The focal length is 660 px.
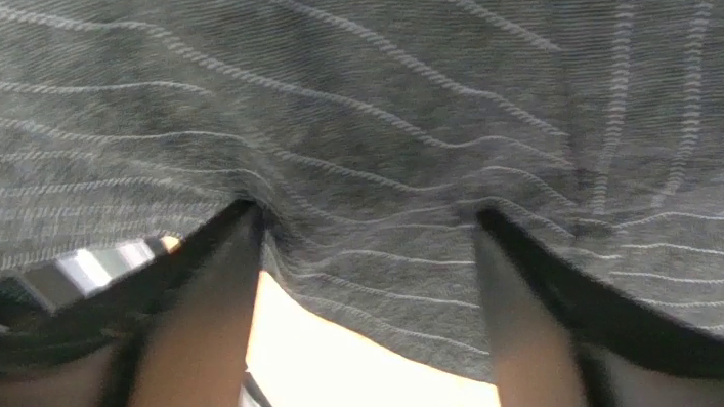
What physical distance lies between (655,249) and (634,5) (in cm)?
6.4

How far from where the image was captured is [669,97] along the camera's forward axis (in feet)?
0.351

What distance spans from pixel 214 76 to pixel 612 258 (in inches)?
3.65

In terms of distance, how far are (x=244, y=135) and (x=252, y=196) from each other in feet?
0.064

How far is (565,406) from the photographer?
86 millimetres

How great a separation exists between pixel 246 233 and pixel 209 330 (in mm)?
28

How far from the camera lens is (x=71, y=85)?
10.8 centimetres

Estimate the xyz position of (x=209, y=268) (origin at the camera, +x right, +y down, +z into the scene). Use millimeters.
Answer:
(-24, 10, 107)

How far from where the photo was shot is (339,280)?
157 mm

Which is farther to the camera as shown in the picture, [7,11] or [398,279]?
[398,279]

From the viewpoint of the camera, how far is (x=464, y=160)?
12.2 centimetres

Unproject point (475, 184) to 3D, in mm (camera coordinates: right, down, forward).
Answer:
(22, -4, 129)

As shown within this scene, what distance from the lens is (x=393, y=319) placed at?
0.554 ft

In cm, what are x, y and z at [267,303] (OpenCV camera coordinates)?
(-2.8, 2.9, 19.8)

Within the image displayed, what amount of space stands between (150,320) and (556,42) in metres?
0.071

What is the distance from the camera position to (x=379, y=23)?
100 mm

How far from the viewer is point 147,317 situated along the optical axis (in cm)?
8.5

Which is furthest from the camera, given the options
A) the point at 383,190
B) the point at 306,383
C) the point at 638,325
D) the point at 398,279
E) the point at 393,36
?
the point at 306,383

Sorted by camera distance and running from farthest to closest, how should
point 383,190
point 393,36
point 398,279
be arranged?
point 398,279 > point 383,190 > point 393,36

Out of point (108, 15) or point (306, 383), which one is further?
point (306, 383)

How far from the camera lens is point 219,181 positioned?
132 mm

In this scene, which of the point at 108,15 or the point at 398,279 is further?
the point at 398,279
